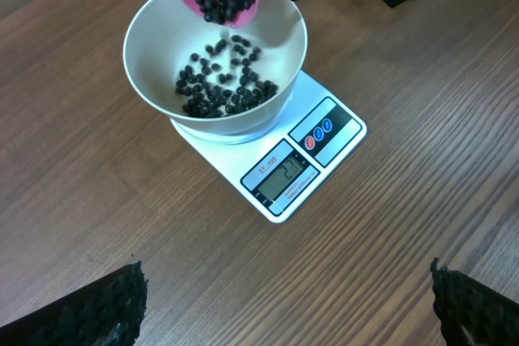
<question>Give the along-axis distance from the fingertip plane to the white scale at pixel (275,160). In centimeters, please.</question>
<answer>23.3 centimetres</answer>
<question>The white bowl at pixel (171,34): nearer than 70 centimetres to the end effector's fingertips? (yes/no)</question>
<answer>yes</answer>
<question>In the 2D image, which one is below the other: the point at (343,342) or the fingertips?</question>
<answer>the point at (343,342)</answer>
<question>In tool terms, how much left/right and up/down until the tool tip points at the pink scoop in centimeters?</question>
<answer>left: 4.3 centimetres and up: 7.7 centimetres</answer>
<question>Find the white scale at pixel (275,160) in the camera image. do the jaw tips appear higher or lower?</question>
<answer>lower</answer>
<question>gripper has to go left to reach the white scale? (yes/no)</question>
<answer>yes</answer>
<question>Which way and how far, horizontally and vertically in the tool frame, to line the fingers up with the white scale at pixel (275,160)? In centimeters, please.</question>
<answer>left: 2.2 centimetres and down: 6.0 centimetres</answer>
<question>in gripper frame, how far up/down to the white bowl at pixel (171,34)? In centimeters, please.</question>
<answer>up: 6.1 centimetres</answer>
